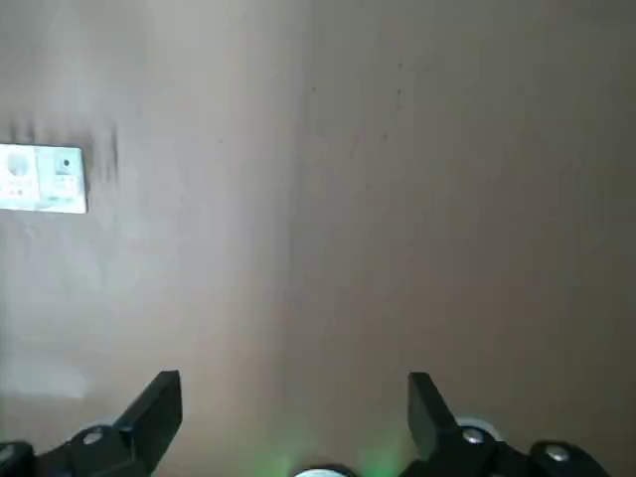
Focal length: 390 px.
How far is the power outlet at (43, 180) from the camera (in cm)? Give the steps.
True size ≈ 10.3 cm
Opposite edges: (43, 145), (43, 212)
Apparent size = 212 − 145 = 67 px
Depth = focal length × true size / apparent size = 390 × 10.3 / 67 = 60.0 cm
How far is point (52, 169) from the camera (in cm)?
57.7
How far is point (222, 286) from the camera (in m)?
0.61
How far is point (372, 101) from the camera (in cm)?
53.8
